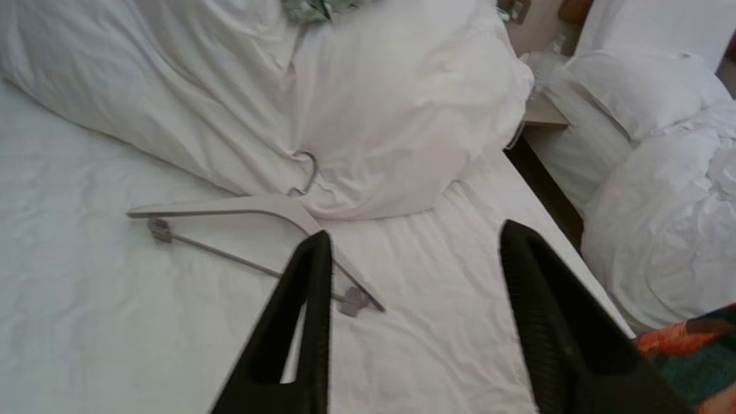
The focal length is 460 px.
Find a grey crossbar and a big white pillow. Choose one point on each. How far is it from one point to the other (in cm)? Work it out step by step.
Grey crossbar: at (225, 255), depth ≈ 75.5 cm
Big white pillow: at (318, 99), depth ≈ 78.2 cm
Offset in the image plane ≈ 30.4 cm
Depth offset = 78.2 - 75.5 = 2.7 cm
Total distance = √(offset in the image plane² + depth offset²) = √(30.4² + 2.7²) = 30.5 cm
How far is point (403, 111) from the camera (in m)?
0.83
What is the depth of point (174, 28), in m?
0.73
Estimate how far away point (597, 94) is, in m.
1.58
